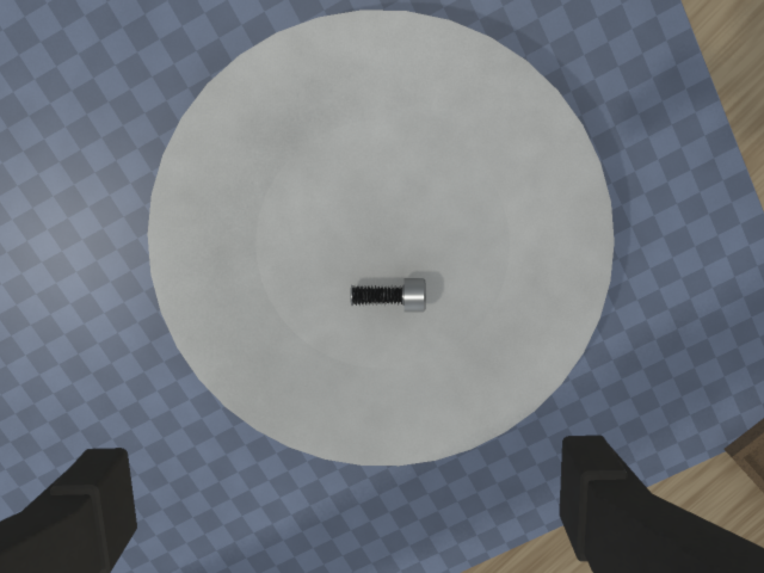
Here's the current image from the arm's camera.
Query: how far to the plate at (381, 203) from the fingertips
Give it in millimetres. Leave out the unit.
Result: 255
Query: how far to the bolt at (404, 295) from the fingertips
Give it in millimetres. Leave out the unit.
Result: 241
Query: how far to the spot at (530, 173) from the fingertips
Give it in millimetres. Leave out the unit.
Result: 262
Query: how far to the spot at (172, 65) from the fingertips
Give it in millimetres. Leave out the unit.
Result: 294
